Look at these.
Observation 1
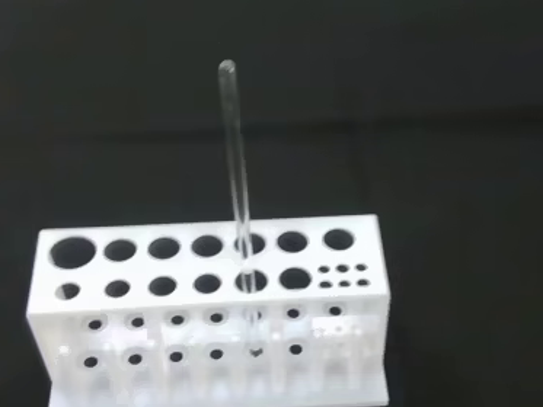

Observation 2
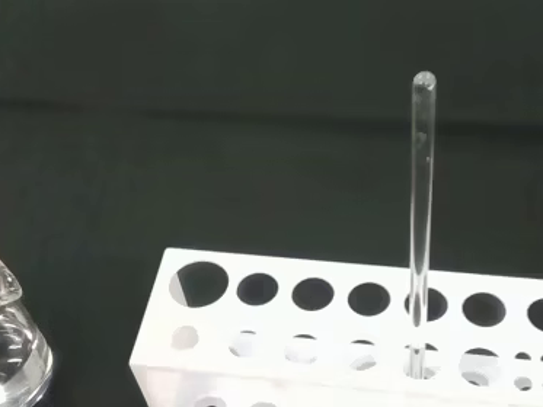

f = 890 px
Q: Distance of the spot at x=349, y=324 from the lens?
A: ~43.1 cm
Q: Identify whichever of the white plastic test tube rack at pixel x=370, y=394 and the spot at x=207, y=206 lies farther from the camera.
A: the spot at x=207, y=206
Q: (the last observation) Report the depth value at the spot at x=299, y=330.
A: ~43.3 cm
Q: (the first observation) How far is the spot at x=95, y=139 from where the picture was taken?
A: ~80.4 cm
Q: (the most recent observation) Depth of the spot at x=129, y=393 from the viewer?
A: ~52.0 cm
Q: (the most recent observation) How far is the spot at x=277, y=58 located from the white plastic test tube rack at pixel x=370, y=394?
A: ~34.9 cm
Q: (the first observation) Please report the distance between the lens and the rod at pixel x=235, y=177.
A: ~52.6 cm
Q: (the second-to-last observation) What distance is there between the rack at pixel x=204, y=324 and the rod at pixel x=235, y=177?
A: ~11.6 cm
